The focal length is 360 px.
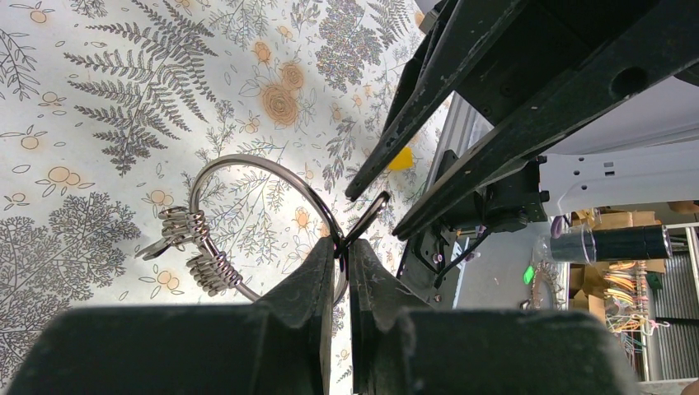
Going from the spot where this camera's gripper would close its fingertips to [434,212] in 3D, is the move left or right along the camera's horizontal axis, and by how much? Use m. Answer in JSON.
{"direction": "right", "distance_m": 0.032}

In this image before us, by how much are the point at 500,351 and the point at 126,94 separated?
1.019 ft

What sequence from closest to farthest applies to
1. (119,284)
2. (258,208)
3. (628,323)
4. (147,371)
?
(147,371) → (119,284) → (258,208) → (628,323)

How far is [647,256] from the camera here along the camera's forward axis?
0.694 metres

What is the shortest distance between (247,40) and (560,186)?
36.9 centimetres

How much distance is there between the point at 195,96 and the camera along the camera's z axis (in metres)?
0.301

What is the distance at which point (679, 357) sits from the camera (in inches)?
118.01

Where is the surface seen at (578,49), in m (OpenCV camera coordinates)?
(0.078, -0.052, 0.120)

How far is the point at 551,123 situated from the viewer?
0.346 ft

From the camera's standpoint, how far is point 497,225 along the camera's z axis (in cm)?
44.6

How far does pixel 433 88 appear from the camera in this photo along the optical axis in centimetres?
11.0

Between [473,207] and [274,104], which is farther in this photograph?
[473,207]

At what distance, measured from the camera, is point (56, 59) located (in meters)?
0.238

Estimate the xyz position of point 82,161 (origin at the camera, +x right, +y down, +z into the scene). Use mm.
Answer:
(-182, -27, 238)

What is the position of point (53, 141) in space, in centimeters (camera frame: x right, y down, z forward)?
(-19.5, -3.9, 23.0)

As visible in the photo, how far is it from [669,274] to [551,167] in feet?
13.646

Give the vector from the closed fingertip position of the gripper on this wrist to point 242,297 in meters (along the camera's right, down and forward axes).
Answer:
(-0.091, 0.064, 0.155)

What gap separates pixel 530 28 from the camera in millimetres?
125

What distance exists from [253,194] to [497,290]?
477 millimetres

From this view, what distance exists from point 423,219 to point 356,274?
40 mm

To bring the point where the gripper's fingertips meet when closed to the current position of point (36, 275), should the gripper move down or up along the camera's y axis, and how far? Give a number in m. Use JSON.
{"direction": "down", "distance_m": 0.026}

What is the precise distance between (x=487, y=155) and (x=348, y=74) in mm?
364

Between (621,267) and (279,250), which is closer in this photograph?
(279,250)

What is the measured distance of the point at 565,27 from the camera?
0.387 feet

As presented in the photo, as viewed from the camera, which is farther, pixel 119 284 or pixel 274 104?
pixel 274 104

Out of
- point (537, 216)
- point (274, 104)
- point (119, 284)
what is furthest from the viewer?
point (537, 216)

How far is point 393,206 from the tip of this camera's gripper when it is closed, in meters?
0.316
